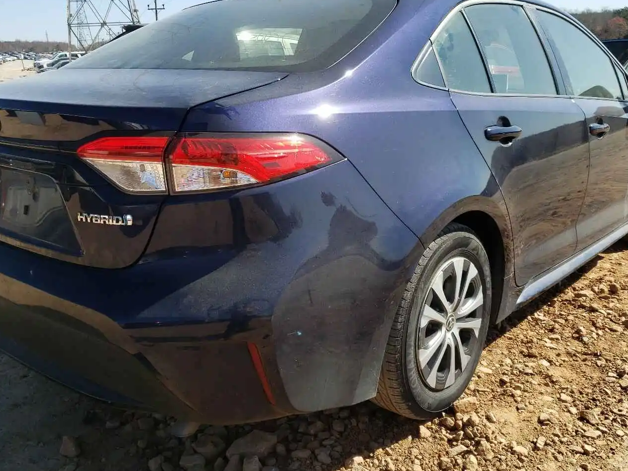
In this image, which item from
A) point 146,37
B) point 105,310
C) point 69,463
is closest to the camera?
point 105,310

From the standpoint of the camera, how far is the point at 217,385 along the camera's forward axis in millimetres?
1639

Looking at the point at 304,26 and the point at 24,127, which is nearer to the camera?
the point at 24,127

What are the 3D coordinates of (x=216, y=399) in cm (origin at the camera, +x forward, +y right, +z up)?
(166, -27, -46)

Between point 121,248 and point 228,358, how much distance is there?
42cm

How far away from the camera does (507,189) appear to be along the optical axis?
2.38 metres

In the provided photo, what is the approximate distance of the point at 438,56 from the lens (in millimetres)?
2232

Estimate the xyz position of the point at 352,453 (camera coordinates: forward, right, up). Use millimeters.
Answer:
(2156, 141, -794)

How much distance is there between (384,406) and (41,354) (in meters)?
1.17

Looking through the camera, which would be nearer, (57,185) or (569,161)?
(57,185)

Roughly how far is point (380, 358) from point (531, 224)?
1.12 m

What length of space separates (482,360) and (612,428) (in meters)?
0.63

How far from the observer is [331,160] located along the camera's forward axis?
1702mm

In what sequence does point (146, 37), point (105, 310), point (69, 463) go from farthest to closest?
1. point (146, 37)
2. point (69, 463)
3. point (105, 310)

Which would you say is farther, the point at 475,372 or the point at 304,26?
the point at 475,372

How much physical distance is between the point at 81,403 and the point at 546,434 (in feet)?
6.13

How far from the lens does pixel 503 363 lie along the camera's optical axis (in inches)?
109

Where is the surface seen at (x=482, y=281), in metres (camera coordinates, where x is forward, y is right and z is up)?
(2.37, 0.67, -0.18)

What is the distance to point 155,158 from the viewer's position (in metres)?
1.57

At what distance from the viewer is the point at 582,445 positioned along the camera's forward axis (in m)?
2.18

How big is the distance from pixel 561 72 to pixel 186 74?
2026 millimetres

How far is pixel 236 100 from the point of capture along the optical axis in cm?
163

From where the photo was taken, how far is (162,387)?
165cm
